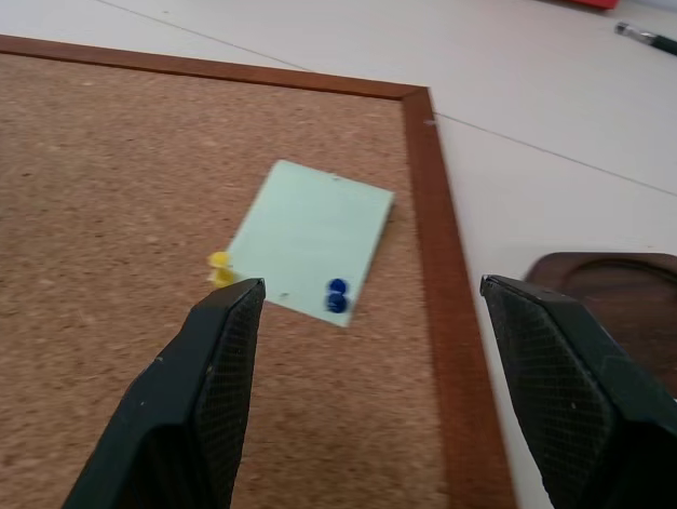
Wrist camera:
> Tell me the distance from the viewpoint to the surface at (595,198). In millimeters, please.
Depth: 221mm.
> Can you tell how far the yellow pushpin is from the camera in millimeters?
I'd say 141mm.
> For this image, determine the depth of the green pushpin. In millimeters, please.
I don't see a green pushpin.
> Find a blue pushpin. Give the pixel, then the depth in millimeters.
(338,297), 145mm
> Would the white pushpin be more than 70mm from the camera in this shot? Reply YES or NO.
I can't see the white pushpin here.
